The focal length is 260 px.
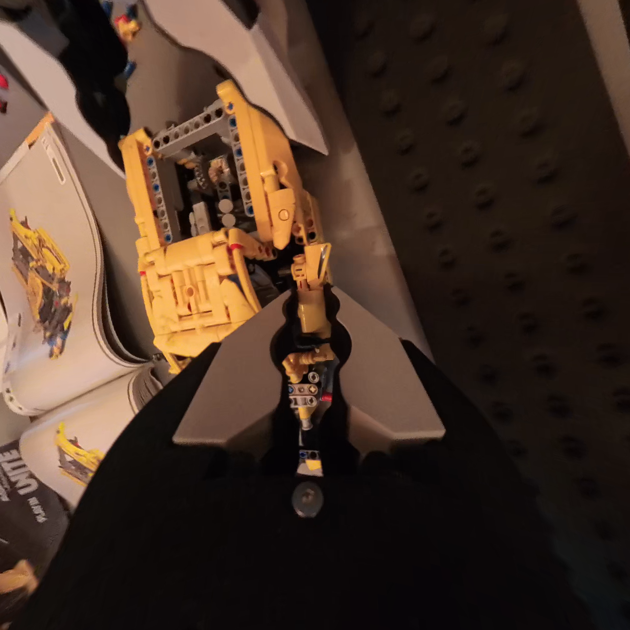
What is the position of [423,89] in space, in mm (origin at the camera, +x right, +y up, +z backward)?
(54, 112, -132)

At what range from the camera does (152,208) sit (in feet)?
0.551

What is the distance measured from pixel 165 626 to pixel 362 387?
0.058m

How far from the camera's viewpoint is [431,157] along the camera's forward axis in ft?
0.446

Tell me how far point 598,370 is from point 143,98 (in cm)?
34.9

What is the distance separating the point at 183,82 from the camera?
200 mm

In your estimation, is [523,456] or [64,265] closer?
[523,456]

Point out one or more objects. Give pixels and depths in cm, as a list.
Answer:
- open instruction booklet [51, 255]: 27.6 cm

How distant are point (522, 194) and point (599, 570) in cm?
19.2

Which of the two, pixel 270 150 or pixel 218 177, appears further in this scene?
pixel 218 177

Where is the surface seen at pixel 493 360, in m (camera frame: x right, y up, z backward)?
(0.094, -0.024, -0.140)

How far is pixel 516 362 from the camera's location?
13.5 cm

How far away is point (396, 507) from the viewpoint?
4.9 centimetres

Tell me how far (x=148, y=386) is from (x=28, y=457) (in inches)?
7.20

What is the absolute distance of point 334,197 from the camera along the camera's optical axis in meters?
0.176

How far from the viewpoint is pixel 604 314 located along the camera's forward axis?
4.63 inches

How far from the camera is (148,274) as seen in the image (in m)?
0.151

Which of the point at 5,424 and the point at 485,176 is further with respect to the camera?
the point at 5,424
